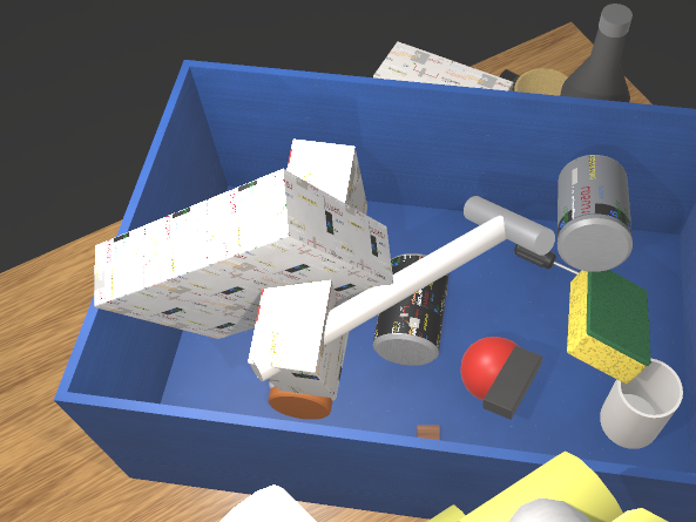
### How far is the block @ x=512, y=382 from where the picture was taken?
That's 32.4 inches.

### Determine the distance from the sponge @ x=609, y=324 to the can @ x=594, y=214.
It's about 4.3 inches.

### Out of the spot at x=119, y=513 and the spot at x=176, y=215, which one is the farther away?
I think the spot at x=119, y=513.

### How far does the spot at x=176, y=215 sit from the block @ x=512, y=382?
My estimate is 14.4 inches.

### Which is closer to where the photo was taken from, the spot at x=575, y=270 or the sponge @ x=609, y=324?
Closer: the sponge @ x=609, y=324

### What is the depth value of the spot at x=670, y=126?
The camera is 33.7 inches from the spot at x=670, y=126.

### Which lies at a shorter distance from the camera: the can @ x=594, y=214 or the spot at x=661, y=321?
The can @ x=594, y=214 is the nearer one.

